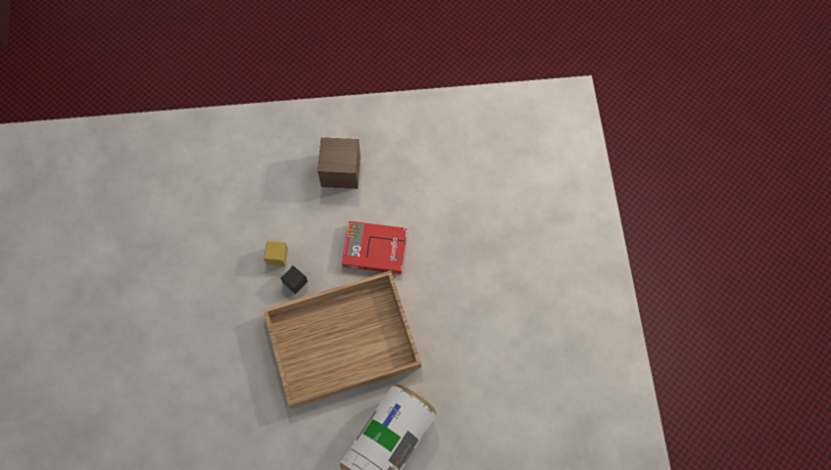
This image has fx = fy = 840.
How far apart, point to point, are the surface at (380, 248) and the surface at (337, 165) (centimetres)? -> 12.6
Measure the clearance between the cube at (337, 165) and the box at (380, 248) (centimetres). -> 5.4
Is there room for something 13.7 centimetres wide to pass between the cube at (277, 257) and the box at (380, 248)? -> no
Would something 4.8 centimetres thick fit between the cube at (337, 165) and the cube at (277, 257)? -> yes
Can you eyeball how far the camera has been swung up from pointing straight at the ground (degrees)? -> 21
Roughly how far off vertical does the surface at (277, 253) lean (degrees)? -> 89
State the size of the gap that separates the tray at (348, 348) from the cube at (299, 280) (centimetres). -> 1.4
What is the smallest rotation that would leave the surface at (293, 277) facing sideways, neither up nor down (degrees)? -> 90
